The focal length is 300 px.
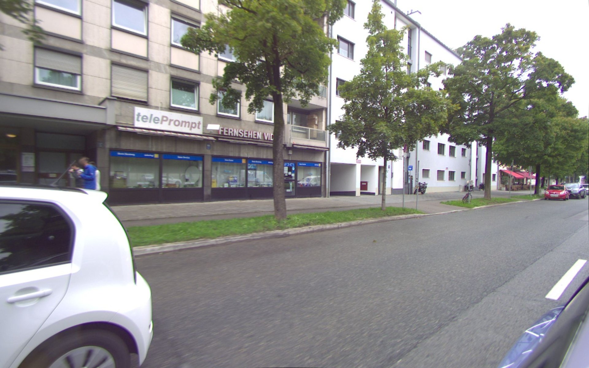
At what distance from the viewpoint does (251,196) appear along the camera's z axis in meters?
16.7

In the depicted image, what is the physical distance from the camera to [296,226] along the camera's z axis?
9.40 metres

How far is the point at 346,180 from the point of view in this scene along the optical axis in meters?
23.6

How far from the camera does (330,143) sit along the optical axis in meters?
20.6

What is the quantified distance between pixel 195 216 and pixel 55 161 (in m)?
7.50

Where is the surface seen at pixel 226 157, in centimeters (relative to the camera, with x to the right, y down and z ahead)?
(-331, -114, 1567)

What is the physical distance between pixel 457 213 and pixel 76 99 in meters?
17.2

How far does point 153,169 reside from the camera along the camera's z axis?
1411cm

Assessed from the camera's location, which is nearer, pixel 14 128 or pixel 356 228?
pixel 356 228

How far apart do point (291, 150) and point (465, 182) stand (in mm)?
29792

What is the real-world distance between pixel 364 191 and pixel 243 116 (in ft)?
44.3

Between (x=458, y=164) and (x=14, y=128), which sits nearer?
(x=14, y=128)

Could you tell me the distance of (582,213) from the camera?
15.1m

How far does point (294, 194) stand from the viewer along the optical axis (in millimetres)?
18792

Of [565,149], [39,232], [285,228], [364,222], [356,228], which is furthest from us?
[565,149]

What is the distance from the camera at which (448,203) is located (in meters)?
19.4

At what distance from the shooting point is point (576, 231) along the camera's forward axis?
370 inches

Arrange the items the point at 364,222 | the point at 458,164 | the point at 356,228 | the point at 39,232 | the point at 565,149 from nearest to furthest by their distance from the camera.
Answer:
the point at 39,232, the point at 356,228, the point at 364,222, the point at 565,149, the point at 458,164

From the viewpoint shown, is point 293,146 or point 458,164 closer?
point 293,146

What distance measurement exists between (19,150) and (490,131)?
2723 centimetres

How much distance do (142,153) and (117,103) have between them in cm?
212

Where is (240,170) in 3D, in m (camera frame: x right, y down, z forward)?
(-2.77, -0.52, 16.73)

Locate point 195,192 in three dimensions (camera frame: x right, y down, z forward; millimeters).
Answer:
(-4535, 533, 14584)
